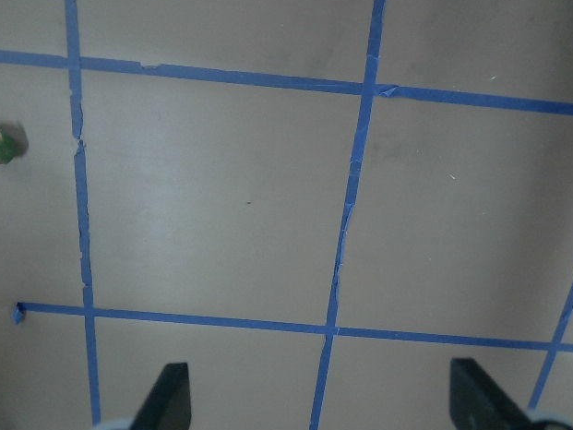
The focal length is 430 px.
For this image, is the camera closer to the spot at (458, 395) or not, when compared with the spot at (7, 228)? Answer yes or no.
yes
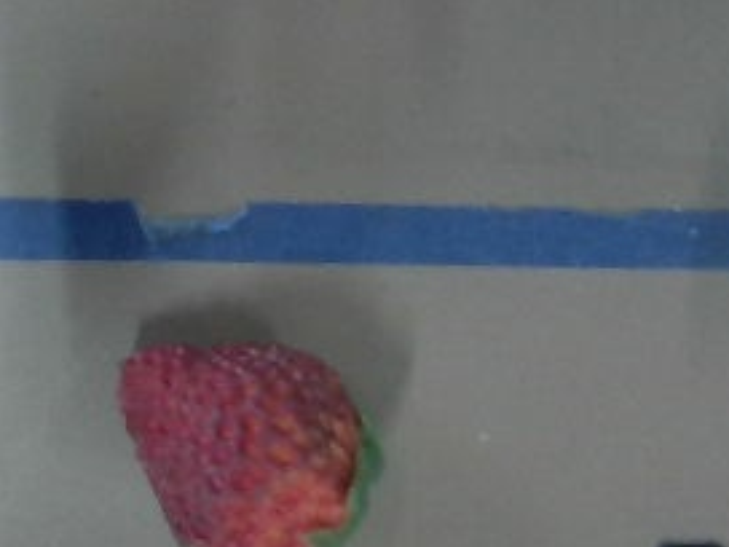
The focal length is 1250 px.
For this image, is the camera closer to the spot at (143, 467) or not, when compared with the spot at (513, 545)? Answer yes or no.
yes
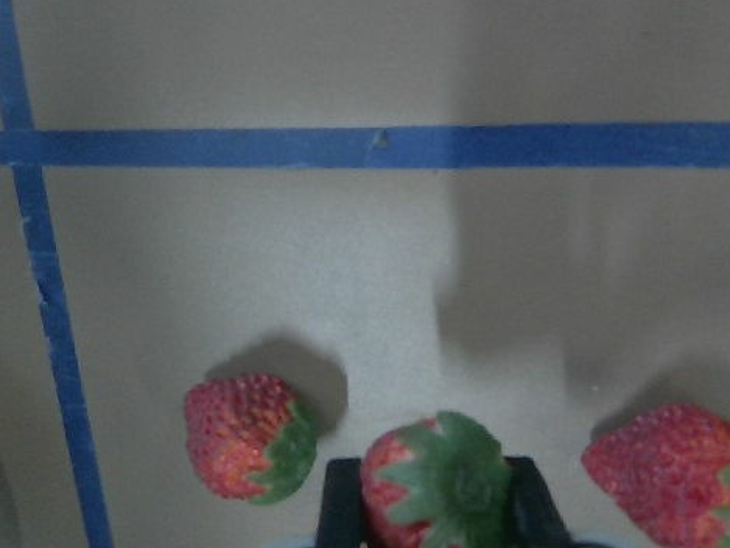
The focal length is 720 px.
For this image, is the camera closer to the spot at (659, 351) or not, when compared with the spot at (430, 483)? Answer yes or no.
no
